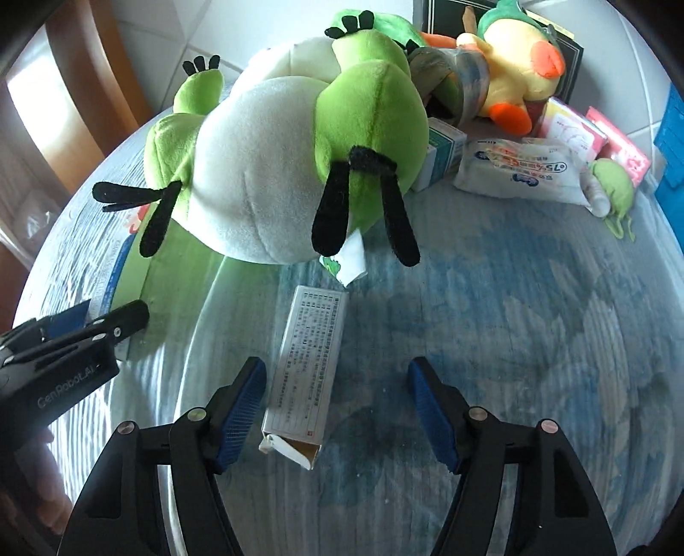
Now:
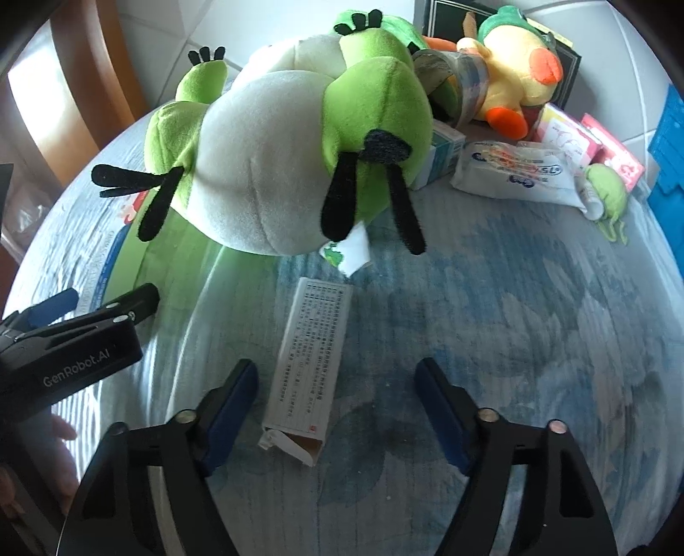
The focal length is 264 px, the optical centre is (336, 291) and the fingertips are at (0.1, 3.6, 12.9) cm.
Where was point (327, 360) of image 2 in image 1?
[323, 367]
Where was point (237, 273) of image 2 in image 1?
[239, 281]
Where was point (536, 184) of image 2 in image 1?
[540, 182]
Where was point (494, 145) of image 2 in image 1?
[497, 142]
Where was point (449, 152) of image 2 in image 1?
[451, 152]
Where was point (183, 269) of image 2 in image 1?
[188, 277]
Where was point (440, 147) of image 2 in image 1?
[442, 147]
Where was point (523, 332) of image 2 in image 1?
[526, 336]
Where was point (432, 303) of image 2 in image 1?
[431, 307]
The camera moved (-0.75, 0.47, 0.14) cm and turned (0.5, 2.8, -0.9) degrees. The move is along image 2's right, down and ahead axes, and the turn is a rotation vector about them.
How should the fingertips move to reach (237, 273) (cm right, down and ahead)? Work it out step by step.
In image 1: (239, 281)
Lens distortion: too large to triangulate
Depth by eye ≈ 15.4 cm
Right of the camera ≈ -6.1 cm
Down from the camera ≈ -1.1 cm
From the fingertips = (right, down, depth) - fingertips = (-6.1, -1.1, 15.4) - (0.1, 3.6, 12.9) = (-6.2, -4.7, 2.5) cm
Would the fingertips close on that exact spot? no
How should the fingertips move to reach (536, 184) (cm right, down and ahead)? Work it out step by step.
In image 1: (540, 182)
Lens distortion: large, but it mostly cancels out here
Corrected for the turn = (540, 182) rotated by (-0.5, -2.8, 0.9) degrees = (521, 191)
Disparity in x = 521 - 536 = -15 px
Pixels from centre = 521 - 336 = 185 px
Depth = (focal length × move right - pixels from centre × move ahead) / disparity = (264 × (-0.75) - 185 × 0.14) / (-15) = (-198 - 25.9) / (-15) = -223.9 / (-15) = 14.9 cm
Right of the camera ≈ 15.6 cm
Down from the camera ≈ -8.4 cm
From the fingertips = (right, down, depth) - fingertips = (15.6, -8.4, 14.9) - (0.1, 3.6, 12.9) = (15.5, -12.0, 2.0) cm
Would the fingertips close on that exact spot? no
